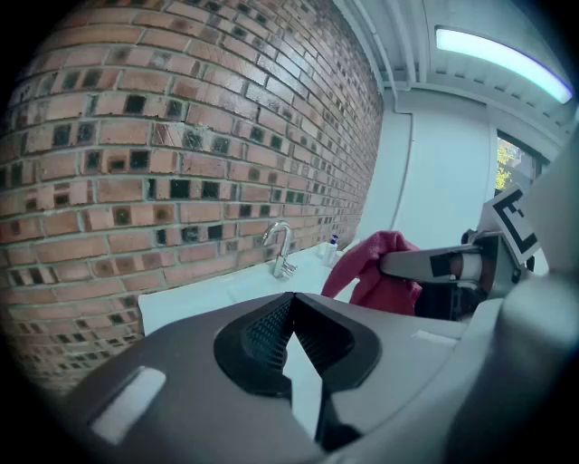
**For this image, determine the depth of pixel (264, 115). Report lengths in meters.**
0.336 m

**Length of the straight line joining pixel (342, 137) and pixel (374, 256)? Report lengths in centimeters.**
79.9 cm

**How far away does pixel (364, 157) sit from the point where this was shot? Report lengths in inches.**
39.7 in

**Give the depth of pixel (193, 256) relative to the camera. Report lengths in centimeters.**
34.0 cm

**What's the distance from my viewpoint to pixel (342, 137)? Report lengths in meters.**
0.669 m

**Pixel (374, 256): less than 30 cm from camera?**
Yep

